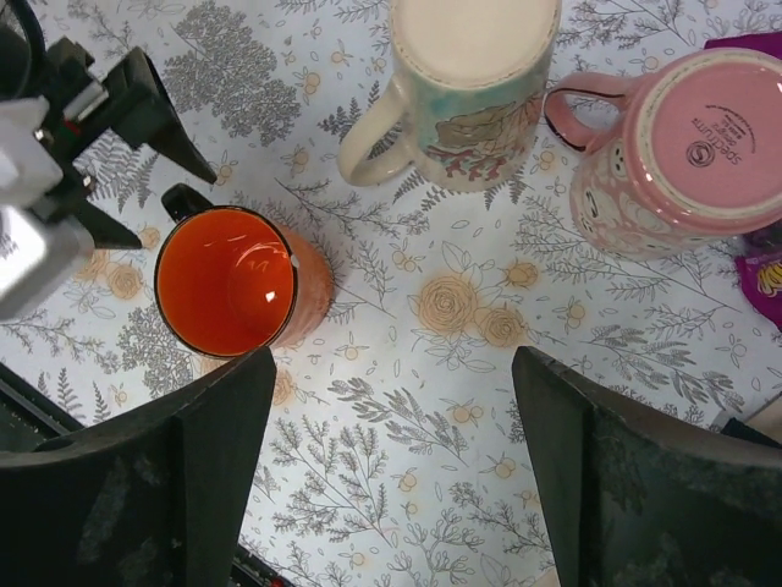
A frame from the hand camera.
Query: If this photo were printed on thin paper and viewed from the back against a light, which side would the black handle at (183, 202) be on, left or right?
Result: right
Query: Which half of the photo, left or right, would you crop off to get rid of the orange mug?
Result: left
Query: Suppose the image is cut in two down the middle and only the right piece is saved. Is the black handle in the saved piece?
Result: no
